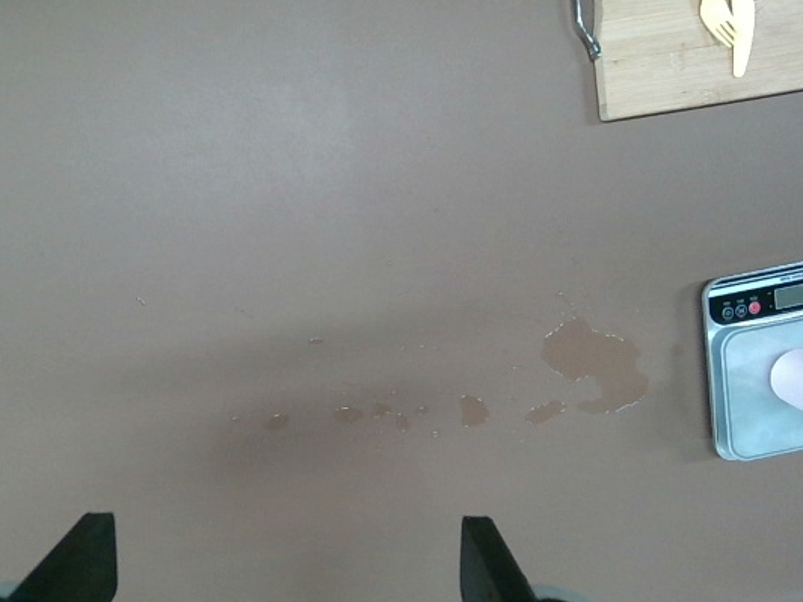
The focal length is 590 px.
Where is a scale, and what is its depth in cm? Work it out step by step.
Pixel: (753, 310)
Endpoints: (753, 272), (753, 459)
Span in pixels = 459 - 272 = 187 px
True span ≈ 20.0 cm
Distance from the camera = focal length × true span / span in pixels = 590 × 20.0 / 187 = 63.1 cm
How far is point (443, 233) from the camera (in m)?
0.594
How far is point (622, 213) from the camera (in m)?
0.602
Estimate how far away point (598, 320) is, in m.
0.619
